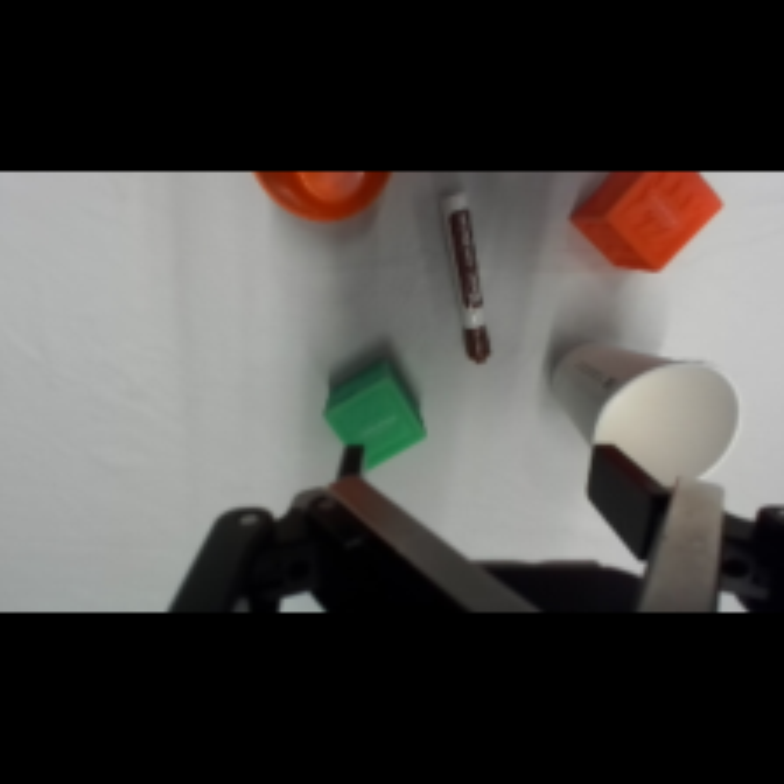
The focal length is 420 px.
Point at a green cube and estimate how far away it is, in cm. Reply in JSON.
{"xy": [372, 411], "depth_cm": 30.4}
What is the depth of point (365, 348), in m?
0.337
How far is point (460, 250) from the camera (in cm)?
30.0
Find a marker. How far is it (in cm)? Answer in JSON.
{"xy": [456, 211], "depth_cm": 29.2}
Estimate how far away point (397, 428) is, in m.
0.310
